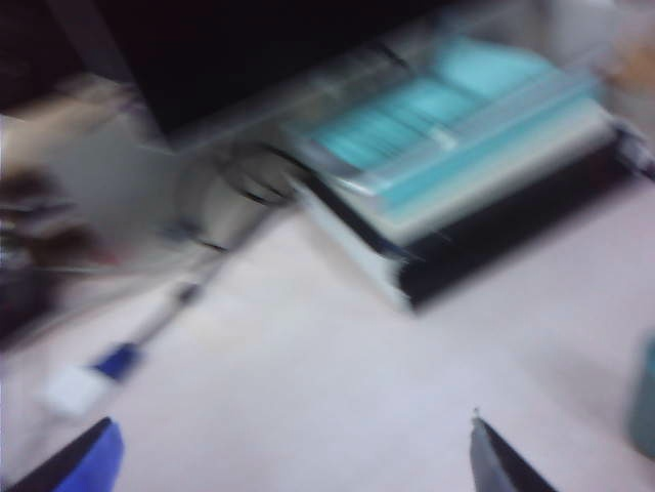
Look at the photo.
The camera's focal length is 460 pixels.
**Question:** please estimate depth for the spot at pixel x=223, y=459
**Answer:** 33.4 centimetres

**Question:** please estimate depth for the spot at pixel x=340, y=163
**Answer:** 41.5 centimetres

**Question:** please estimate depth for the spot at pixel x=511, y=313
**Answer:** 37.6 centimetres

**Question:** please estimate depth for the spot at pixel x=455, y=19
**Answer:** 40.4 centimetres

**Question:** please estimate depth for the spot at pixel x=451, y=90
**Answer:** 47.3 centimetres

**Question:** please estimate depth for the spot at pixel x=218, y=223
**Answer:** 53.8 centimetres

